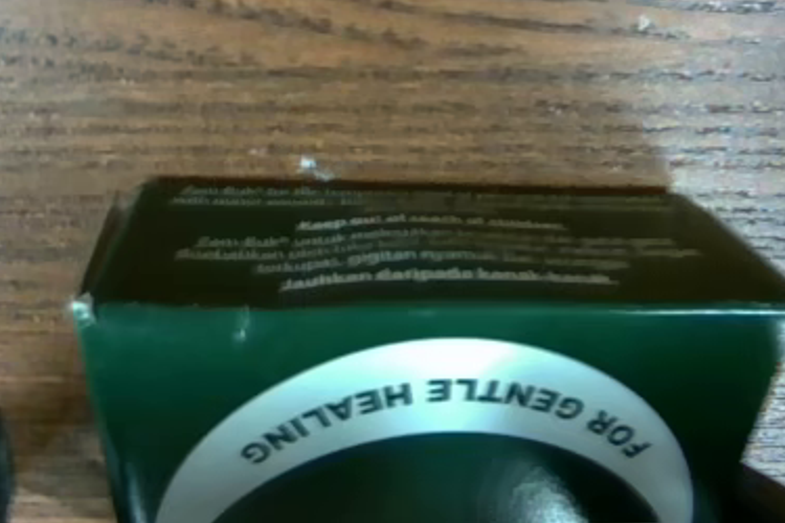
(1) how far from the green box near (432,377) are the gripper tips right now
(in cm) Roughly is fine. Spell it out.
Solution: Four centimetres.
